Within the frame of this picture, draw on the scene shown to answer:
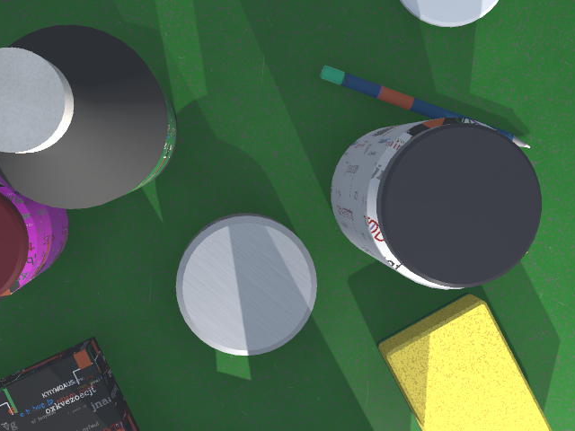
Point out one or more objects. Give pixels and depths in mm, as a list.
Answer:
- bottle [69,117]: 271 mm
- pen [399,98]: 562 mm
- jar [438,201]: 420 mm
- can [245,284]: 534 mm

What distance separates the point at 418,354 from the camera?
547mm

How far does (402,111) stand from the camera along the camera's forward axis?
57.2cm

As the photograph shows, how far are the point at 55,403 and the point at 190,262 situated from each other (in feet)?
0.374

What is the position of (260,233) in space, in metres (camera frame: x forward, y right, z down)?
(0.533, -0.016, 0.010)

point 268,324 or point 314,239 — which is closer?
point 268,324

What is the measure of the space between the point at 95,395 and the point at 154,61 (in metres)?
0.206

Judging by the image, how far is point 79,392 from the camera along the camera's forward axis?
528 millimetres

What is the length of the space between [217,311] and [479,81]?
8.78 inches

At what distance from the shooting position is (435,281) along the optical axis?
0.424m

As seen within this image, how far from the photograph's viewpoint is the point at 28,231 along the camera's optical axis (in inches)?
17.56

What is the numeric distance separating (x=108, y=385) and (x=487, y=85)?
0.304 m

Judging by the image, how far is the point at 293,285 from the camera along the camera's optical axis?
53.7cm

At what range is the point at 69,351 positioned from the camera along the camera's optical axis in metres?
0.545

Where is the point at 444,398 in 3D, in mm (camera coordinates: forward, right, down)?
(550, 97, 113)

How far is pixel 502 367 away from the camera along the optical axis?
55.2 cm
